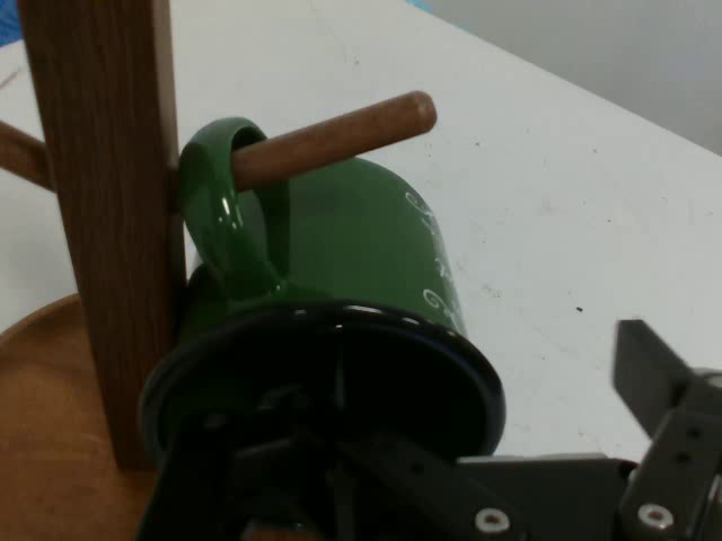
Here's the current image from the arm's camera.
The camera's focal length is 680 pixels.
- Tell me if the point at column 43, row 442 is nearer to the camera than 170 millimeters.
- Nope.
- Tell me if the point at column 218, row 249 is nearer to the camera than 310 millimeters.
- Yep.
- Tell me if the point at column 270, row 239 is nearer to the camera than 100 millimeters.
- Nope.
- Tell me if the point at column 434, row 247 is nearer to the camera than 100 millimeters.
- Nope.
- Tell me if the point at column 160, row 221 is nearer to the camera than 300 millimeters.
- Yep.
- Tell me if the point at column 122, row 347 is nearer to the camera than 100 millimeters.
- Nope.
